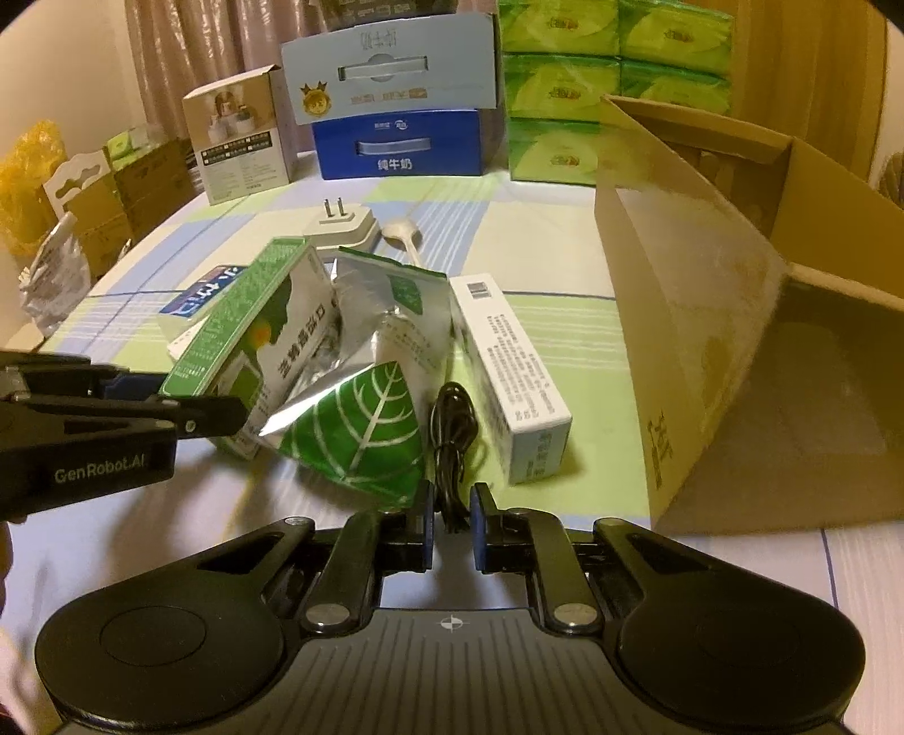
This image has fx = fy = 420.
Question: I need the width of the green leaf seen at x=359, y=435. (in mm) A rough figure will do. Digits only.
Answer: 49

